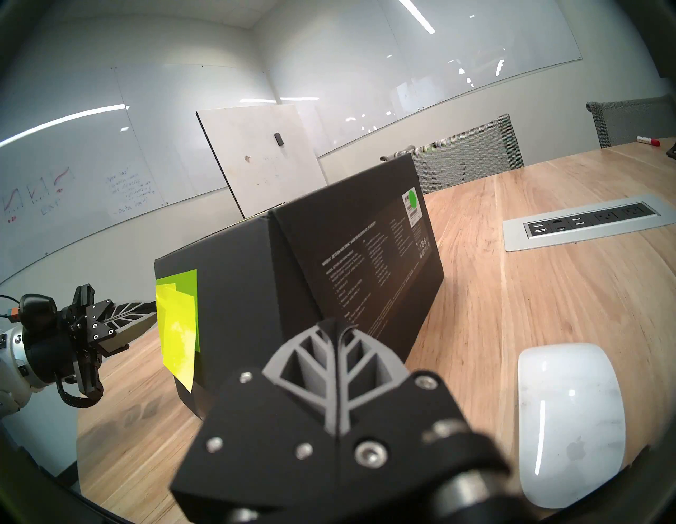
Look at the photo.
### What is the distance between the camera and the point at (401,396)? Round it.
approximately 0.07 meters

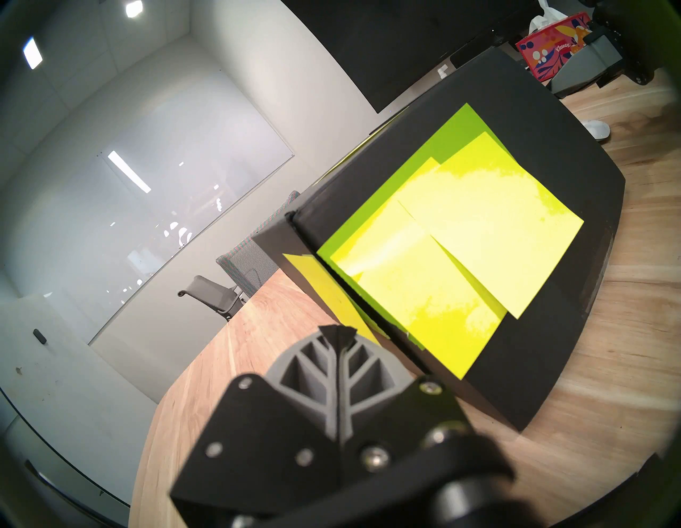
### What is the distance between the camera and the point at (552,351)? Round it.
approximately 0.12 meters

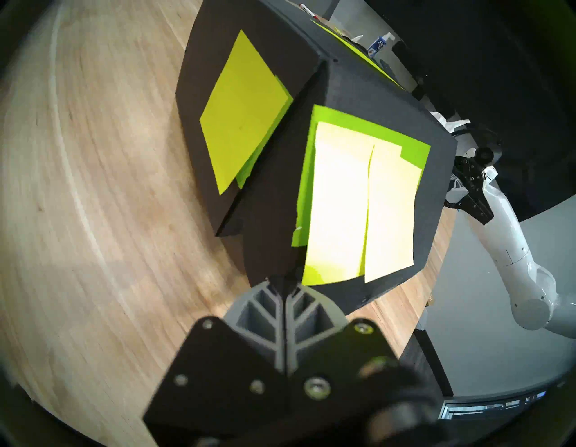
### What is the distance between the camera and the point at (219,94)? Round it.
approximately 0.15 meters

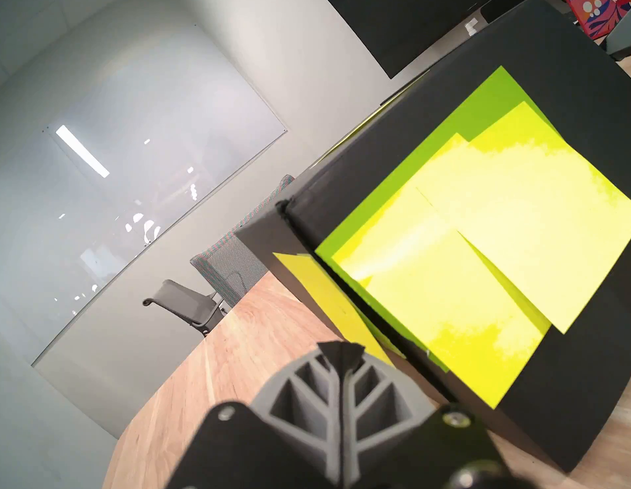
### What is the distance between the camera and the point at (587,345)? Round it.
approximately 0.11 meters

